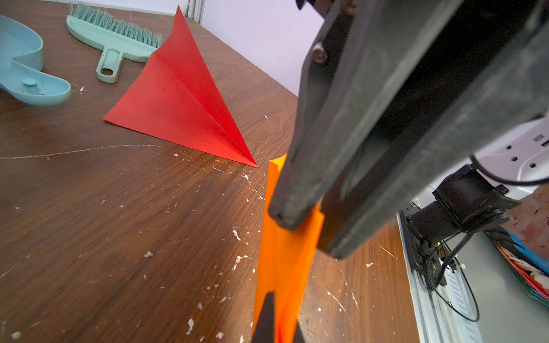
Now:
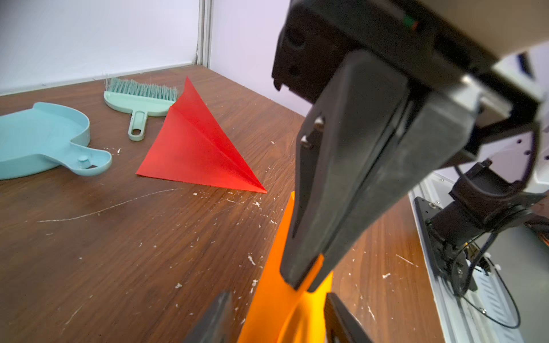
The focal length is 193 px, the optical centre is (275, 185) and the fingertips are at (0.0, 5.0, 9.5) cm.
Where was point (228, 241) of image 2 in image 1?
[211, 211]
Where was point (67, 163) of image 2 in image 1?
[5, 84]
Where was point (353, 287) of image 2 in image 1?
[339, 273]
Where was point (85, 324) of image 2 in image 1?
[18, 289]
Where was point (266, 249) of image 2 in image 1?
[253, 225]
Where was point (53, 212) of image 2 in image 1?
out of view
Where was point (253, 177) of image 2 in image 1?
[243, 148]
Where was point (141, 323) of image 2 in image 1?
[97, 294]
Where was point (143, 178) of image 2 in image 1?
[112, 126]
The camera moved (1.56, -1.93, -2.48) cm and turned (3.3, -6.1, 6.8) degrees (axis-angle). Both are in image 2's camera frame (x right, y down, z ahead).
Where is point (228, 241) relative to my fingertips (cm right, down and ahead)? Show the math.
In image 1: (211, 211)
Lens distortion: small, but non-square pixels can throw off triangulation
Estimated depth ≈ 24.2 cm
Right of the camera ≈ -5.8 cm
Down from the camera ≈ 6.4 cm
Offset = (right, down, depth) − fingertips = (-5.8, 6.4, 24.2) − (0.0, 5.0, 9.5) = (-5.8, 1.4, 14.7) cm
Between the fingers? no
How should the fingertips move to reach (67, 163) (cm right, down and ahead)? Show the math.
In image 1: (5, 84)
Lens distortion: small, but non-square pixels can throw off triangulation
Estimated depth ≈ 21.0 cm
Right of the camera ≈ -22.8 cm
Down from the camera ≈ -2.4 cm
Offset = (right, down, depth) − fingertips = (-22.8, -2.4, 21.0) − (0.0, 5.0, 9.5) = (-22.8, -7.4, 11.5) cm
Between the fingers? no
